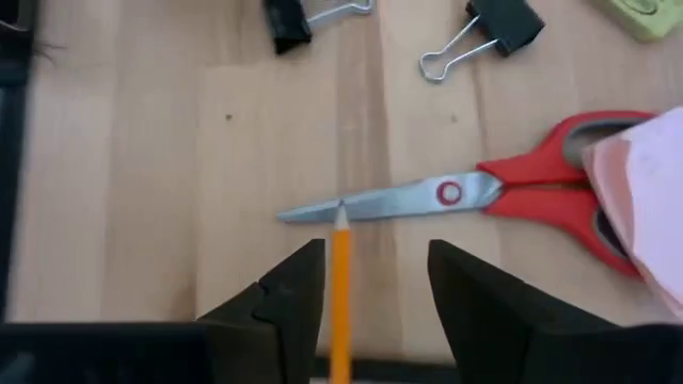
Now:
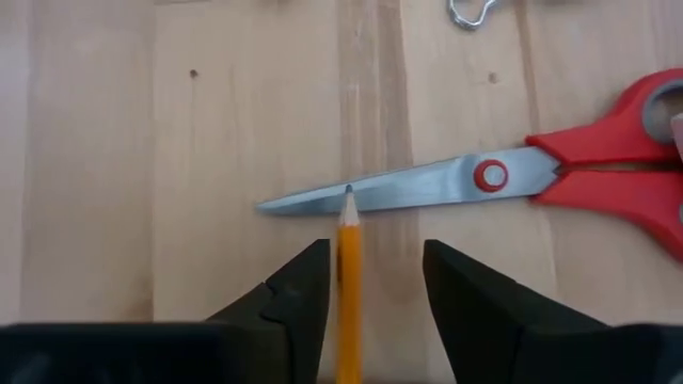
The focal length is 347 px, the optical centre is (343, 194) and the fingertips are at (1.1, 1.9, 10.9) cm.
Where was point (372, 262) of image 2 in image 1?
[359, 259]
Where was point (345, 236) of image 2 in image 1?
[338, 239]
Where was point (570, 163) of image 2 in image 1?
[509, 184]
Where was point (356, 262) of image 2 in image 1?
[347, 261]
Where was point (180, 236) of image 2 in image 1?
[217, 239]
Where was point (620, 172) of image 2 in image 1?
[546, 190]
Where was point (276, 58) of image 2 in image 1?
[291, 106]
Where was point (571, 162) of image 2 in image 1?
[509, 183]
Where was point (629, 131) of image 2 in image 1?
[553, 159]
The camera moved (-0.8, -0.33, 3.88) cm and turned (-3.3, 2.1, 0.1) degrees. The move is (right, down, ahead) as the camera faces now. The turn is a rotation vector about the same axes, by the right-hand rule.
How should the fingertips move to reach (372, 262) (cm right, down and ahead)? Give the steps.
Match in image 1: (359, 259)
Lens distortion: small
Without the rotation = (359, 259) rotated by (3.3, -2.1, -0.1) degrees = (346, 238)
Parallax in x = 346 - 372 = -26 px
Pixels from centre = 346 - 343 = 3 px
Depth = (focal length * move right - pixels from centre * move ahead) / parallax = (347 * (-0.8) - 3 * 3.88) / (-26) = (-277.6 - 11.64) / (-26) = -289.24 / (-26) = 11.1 cm
Right of the camera = (x - centre x) * depth / focal length = (372 - 343) * 11.1 / 347 = 0.9 cm
Down from the camera = (y - centre y) * depth / focal length = (262 - 194) * 11.1 / 347 = 2.2 cm
From the fingertips = (right, down, depth) - fingertips = (0.9, 2.2, 11.1) - (1.1, 1.9, 10.9) = (-0.2, 0.3, 0.2) cm
If I closed now, would that point be between the fingertips? yes
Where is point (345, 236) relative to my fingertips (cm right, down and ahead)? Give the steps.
Match in image 1: (338, 239)
Lens distortion: small
Without the rotation = (338, 239) rotated by (3.3, -2.1, -0.1) degrees = (325, 219)
Parallax in x = 325 - 345 = -20 px
Pixels from centre = 325 - 343 = -18 px
Depth = (focal length * move right - pixels from centre * move ahead) / parallax = (347 * (-0.8) - (-18) * 3.88) / (-20) = (-277.6 - (-69.84)) / (-20) = -207.76 / (-20) = 10.4 cm
Right of the camera = (x - centre x) * depth / focal length = (345 - 343) * 10.4 / 347 = 0.1 cm
Down from the camera = (y - centre y) * depth / focal length = (236 - 194) * 10.4 / 347 = 1.3 cm
From the fingertips = (right, down, depth) - fingertips = (0.1, 1.3, 10.4) - (1.1, 1.9, 10.9) = (-1.0, -0.6, -0.5) cm
If I closed now, would that point be between the fingertips? yes
